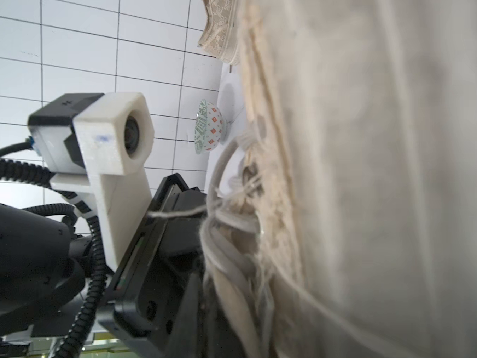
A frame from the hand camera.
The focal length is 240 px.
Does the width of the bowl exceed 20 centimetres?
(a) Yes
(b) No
b

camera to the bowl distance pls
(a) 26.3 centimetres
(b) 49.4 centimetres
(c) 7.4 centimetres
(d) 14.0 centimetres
b

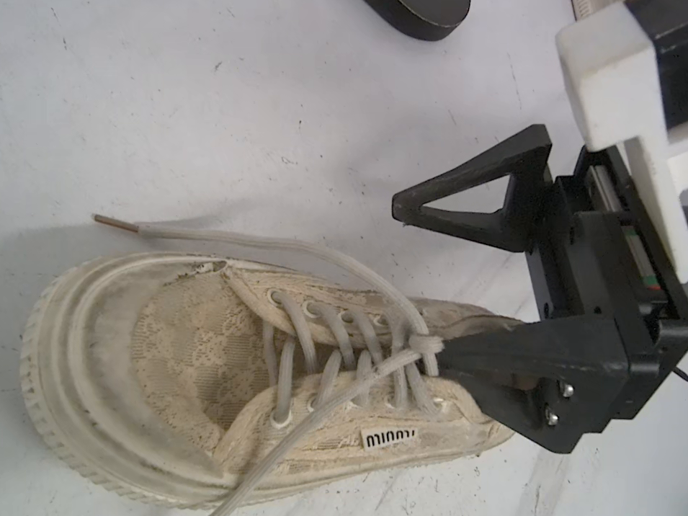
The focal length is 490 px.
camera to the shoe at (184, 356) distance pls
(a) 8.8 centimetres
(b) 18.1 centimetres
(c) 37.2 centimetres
b

